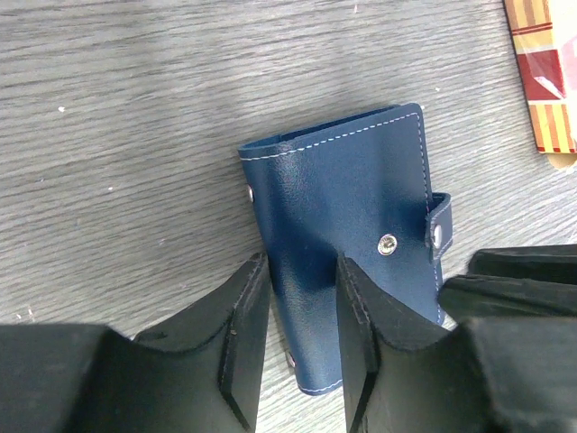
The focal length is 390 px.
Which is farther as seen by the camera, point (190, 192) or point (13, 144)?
point (190, 192)

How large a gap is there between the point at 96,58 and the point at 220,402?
0.332 ft

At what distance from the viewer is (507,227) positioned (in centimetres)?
21.6

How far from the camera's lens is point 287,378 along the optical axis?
17.1 centimetres

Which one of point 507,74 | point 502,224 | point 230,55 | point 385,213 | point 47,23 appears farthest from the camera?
point 502,224

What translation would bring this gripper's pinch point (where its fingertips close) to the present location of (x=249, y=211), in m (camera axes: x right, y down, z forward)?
(-0.019, -0.020, -0.003)

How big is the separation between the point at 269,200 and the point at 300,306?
4.2 centimetres

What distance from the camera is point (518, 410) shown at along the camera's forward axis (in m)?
0.03

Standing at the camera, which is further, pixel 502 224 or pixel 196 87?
pixel 502 224

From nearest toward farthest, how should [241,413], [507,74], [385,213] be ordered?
[241,413] → [385,213] → [507,74]

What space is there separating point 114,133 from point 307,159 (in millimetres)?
61

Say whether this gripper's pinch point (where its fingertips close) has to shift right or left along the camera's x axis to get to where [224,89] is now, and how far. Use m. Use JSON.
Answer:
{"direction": "left", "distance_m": 0.026}

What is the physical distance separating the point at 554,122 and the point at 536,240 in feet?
0.25

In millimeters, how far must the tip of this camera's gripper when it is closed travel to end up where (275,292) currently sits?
14

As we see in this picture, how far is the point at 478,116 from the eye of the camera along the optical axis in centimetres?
18.7

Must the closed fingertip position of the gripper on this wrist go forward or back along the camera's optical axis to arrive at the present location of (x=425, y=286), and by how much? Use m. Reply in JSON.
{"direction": "forward", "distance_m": 0.020}

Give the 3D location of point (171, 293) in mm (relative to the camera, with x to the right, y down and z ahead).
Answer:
(-41, 27, 140)

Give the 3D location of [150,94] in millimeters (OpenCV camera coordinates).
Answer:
(-43, -38, 123)

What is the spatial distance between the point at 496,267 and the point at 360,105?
0.08 m

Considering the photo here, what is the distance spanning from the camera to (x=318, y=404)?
183 millimetres

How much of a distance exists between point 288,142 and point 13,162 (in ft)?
0.26

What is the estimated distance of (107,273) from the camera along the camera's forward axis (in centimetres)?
12.9

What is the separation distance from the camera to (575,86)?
18.1 centimetres

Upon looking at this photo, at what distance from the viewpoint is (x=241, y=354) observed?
0.08m

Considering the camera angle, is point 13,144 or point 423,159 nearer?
point 13,144

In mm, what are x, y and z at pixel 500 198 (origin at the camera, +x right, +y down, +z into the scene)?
(117, -10, 208)

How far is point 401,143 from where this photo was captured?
14.7 cm
